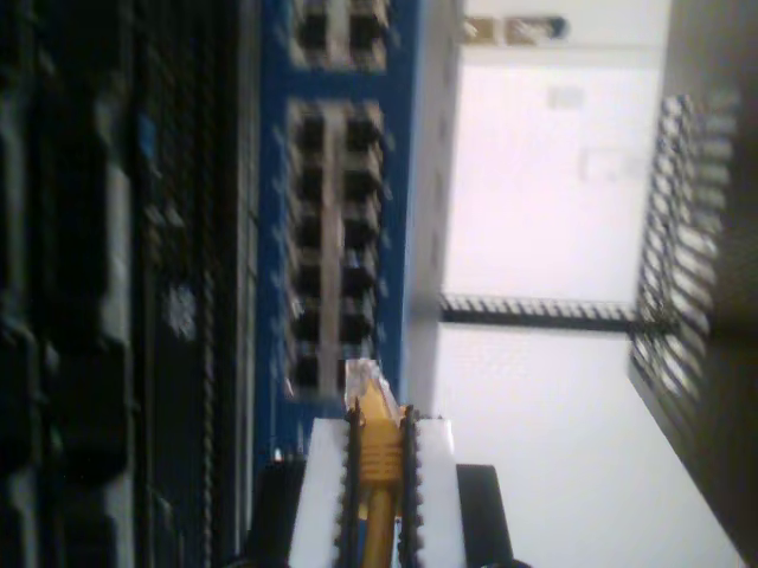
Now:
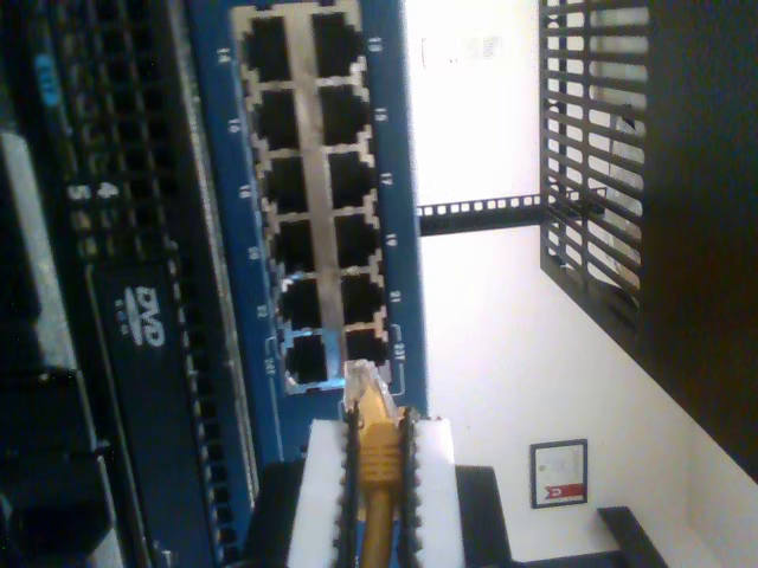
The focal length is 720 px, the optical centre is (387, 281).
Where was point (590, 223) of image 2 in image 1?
[670, 337]
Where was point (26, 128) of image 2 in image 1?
[126, 165]
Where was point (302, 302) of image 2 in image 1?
[307, 326]
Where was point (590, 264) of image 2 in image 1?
[665, 375]
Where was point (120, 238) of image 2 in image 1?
[177, 253]
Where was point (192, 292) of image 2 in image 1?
[225, 300]
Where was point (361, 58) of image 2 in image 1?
[379, 152]
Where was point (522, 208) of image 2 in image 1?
[637, 317]
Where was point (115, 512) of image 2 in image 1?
[133, 460]
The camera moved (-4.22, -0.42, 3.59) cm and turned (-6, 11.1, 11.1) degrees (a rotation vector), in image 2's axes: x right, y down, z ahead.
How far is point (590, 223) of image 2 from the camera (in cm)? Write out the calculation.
Same point in image 1: (670, 337)
Lens distortion: small
Without the rotation = (670, 337) rotated by (6, -11.1, -11.1) degrees = (517, 221)
Shift in x = 517 - 590 = -73 px
Pixels from centre = 517 - 387 = 130 px
Depth = (focal length · move right - pixels from centre · move ahead) / shift = (720 · (-4.22) - 130 · 3.59) / (-73) = (-3038.4 - 466.7) / (-73) = -3505.1 / (-73) = 48.0 cm
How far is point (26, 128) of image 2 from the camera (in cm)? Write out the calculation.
Same point in image 1: (126, 165)
Lens distortion: small
Without the rotation = (126, 165) rotated by (6, -11.1, -11.1) degrees = (-81, 144)
Shift in x = -81 - 26 = -107 px
Pixels from centre = -81 - 387 = -468 px
Depth = (focal length · move right - pixels from centre · move ahead) / shift = (720 · (-4.22) - (-468) · 3.59) / (-107) = (-3038.4 - (-1680.12)) / (-107) = -1358.28 / (-107) = 12.7 cm
